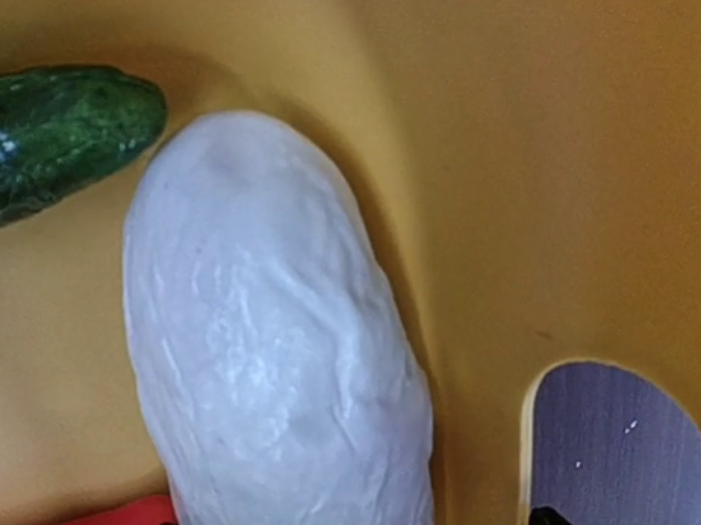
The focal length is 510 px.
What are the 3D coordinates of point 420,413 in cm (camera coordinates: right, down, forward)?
(1.1, 2.5, 8.2)

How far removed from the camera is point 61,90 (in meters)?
0.06

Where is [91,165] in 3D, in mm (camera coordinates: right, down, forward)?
(-37, -14, 67)

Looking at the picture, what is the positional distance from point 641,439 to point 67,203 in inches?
9.50

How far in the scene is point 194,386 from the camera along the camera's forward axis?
0.07 metres

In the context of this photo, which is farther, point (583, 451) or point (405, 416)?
point (583, 451)

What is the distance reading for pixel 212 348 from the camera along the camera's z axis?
7.1 cm

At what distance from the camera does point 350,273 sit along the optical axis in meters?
0.08

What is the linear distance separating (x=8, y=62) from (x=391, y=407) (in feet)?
0.32

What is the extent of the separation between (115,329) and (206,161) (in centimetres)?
4.5

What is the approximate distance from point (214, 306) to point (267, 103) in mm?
46

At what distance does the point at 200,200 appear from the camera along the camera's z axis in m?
0.07

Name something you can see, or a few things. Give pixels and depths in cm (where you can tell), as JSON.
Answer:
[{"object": "white vegetable", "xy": [288, 410], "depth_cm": 7.0}, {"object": "green cucumber", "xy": [0, 167]}]

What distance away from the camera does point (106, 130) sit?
0.215ft

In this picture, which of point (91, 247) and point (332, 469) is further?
point (91, 247)

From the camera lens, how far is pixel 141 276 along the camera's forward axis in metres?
0.07

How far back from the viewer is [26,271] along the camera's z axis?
8.8cm
